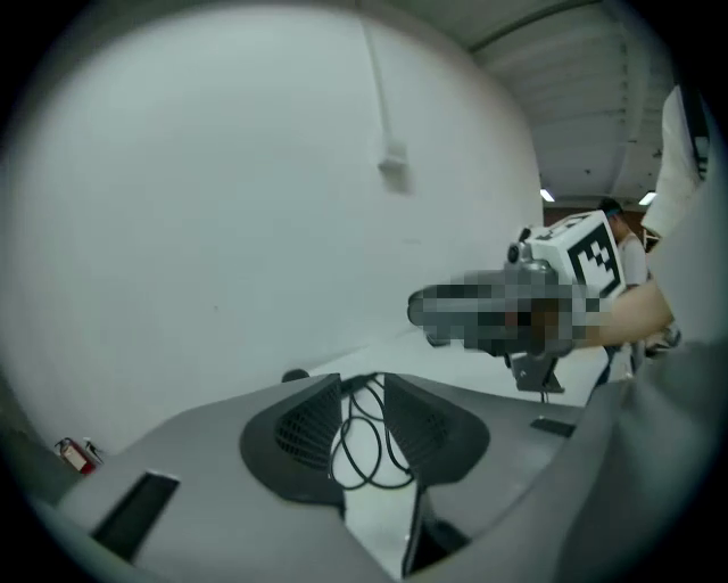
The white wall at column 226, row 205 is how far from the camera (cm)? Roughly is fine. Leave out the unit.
31

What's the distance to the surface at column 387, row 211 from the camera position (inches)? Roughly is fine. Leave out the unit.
19

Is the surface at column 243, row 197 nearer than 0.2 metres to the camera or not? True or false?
false

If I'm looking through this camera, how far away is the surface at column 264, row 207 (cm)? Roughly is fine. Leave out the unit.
35

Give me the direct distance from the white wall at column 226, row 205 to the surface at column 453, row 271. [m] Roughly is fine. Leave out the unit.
0.78

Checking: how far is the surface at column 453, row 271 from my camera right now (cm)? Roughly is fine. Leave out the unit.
66

